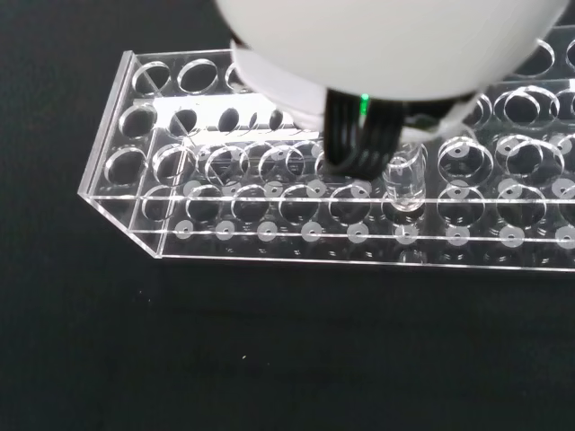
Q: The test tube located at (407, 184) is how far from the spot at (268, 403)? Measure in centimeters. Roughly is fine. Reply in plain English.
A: The spot at (268, 403) and the test tube located at (407, 184) are 12 centimeters apart.
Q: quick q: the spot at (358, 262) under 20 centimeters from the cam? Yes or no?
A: no
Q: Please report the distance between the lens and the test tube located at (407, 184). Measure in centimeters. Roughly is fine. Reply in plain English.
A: Along the camera's viewing axis, the test tube located at (407, 184) is 27 centimeters out.
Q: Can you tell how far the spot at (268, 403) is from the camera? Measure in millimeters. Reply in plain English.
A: The distance between the lens and the spot at (268, 403) is 252 millimeters.
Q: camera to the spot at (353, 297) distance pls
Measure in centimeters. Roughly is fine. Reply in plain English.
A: Seen from the camera, the spot at (353, 297) lies at a depth of 26 centimeters.
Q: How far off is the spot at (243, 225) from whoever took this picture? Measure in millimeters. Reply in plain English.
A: The spot at (243, 225) has a depth from the camera of 289 millimeters.
